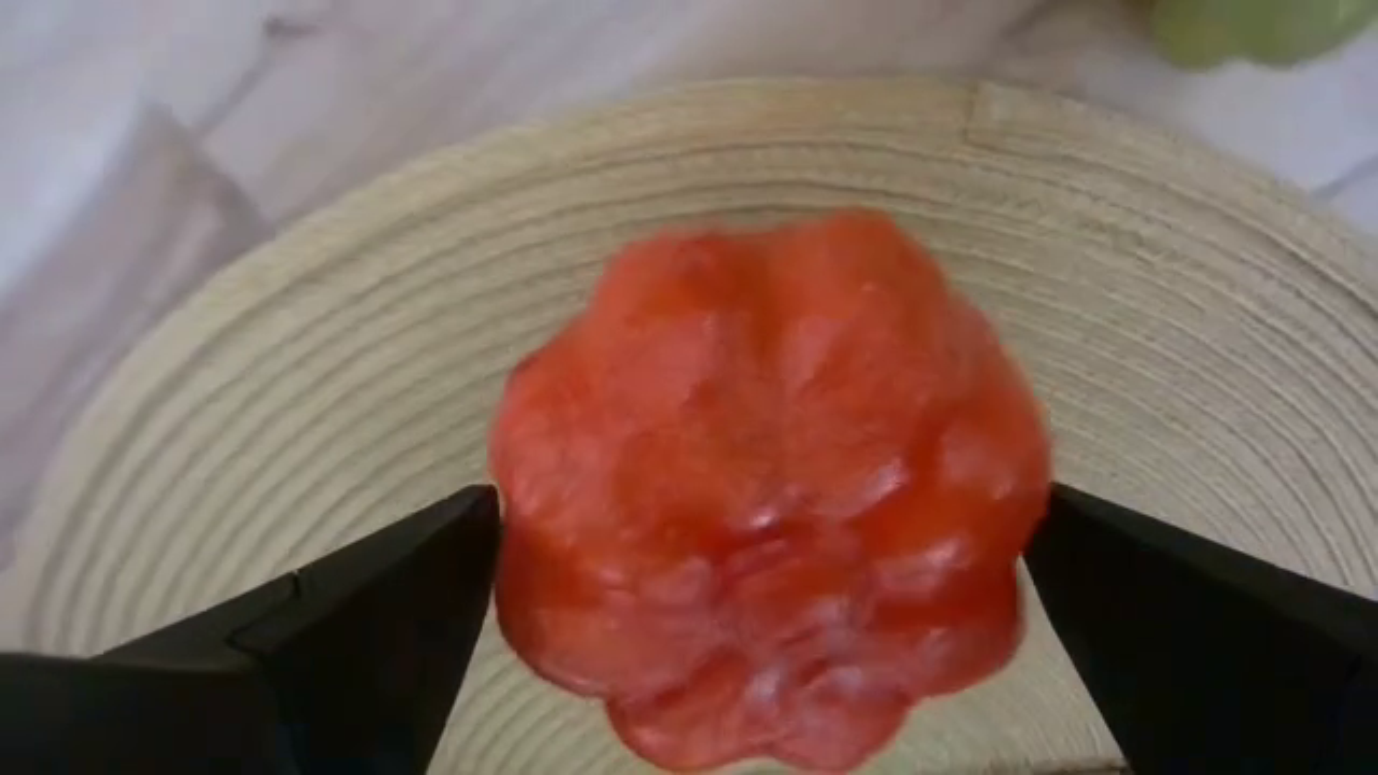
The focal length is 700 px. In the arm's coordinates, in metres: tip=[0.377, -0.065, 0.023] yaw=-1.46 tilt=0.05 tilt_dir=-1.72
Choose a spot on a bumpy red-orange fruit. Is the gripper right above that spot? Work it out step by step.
Bumpy red-orange fruit: at (769, 485)
Where the gripper would land: (759, 515)
Error right in the picture ≈ -0.003 m
Error up in the picture ≈ 0.018 m
Picture right, in the arm's axes = (cos(yaw), sin(yaw)) = (cos(-1.46), sin(-1.46)) = (0.111, -0.994)
Picture up, in the arm's axes = (-sin(yaw), cos(yaw)) = (0.994, 0.111)
Move = error right × picture right + error up × picture up = -0.003 × (0.111, -0.994) + 0.018 × (0.994, 0.111) = (0.018, 0.005) m
Target = tip + move = (0.377, -0.065) + (0.018, 0.005) = (0.395, -0.060) m
Distance to move = √(0.018² + 0.005²) = 0.019 m
Lined up (within 0.02 m)? 0.019 < 0.02, so yes
